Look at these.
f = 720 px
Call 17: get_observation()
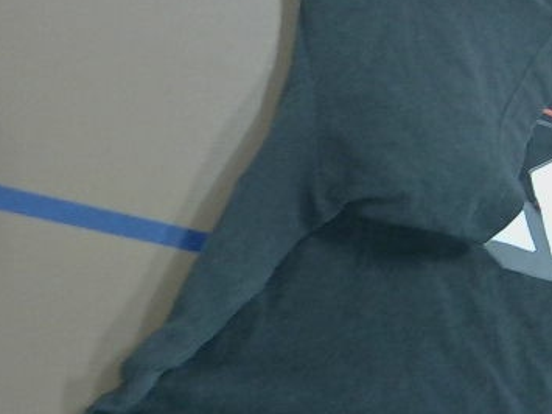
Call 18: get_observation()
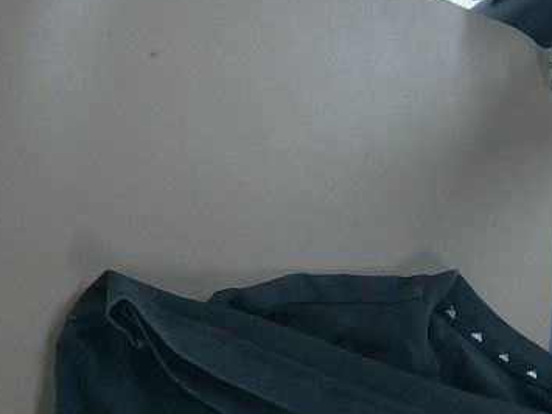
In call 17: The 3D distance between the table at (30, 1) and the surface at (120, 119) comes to 0.062m.
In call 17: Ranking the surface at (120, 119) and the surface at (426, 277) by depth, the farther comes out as the surface at (426, 277).
